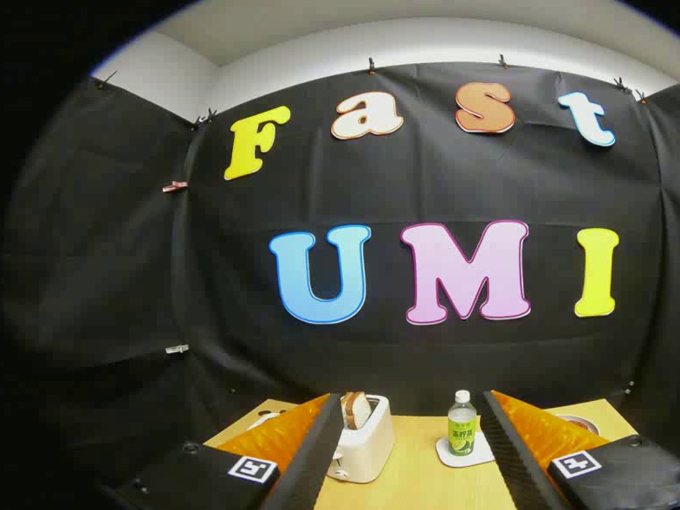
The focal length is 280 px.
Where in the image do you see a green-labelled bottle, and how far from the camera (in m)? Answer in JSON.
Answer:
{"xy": [462, 424], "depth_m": 0.423}

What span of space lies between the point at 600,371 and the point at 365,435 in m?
0.755

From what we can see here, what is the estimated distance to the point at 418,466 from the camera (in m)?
0.440

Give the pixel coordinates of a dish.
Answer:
[584,422]

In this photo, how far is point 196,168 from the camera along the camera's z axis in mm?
1099

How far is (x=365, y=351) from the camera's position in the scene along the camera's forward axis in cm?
78.5

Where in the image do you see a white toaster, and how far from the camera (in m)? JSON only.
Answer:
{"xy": [364, 442], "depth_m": 0.404}

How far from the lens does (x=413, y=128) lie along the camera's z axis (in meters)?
0.771

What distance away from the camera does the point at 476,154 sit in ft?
2.308

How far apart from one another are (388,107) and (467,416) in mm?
1002

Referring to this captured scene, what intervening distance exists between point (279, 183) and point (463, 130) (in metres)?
0.608

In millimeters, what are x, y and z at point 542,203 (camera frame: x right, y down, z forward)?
(541, -187, 629)

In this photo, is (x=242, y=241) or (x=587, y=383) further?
(x=242, y=241)

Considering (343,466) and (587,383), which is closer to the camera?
(343,466)

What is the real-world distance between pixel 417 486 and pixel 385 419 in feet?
0.629

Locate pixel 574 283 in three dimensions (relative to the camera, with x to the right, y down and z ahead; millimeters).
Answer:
(635, 72, 581)

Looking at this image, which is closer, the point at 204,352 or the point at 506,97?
the point at 506,97

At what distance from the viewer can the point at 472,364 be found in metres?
0.672

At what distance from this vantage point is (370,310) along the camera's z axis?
0.784 meters

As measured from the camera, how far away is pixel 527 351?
24.30 inches
